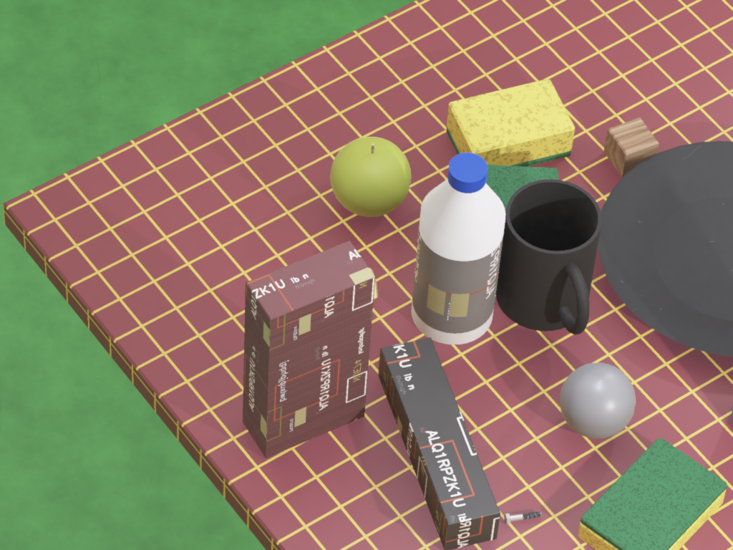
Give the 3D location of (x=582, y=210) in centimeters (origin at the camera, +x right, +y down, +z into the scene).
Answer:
(17.4, -5.2, 238.3)

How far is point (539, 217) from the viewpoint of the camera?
2.407 m

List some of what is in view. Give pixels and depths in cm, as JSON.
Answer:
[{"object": "ball", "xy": [597, 400], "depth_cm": 229.8}]

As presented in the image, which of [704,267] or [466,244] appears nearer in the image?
[466,244]

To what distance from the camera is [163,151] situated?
2.506 metres

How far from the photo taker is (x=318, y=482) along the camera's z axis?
2304mm

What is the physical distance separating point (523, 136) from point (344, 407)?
314mm

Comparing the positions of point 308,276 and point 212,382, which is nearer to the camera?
point 308,276

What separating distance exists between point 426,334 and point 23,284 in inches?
37.72

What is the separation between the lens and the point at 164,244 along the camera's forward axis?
2443 millimetres

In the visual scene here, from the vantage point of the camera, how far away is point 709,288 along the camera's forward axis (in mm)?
2435

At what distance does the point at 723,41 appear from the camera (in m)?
2.613

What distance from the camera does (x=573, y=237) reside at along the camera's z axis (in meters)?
2.415

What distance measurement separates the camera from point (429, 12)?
261.9 cm

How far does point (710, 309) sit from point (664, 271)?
5.2 cm

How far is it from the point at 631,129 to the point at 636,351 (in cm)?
21.2

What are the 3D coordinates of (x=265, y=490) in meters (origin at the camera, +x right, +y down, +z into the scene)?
(-0.079, 0.167, 2.297)

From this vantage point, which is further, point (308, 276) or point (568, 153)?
point (568, 153)
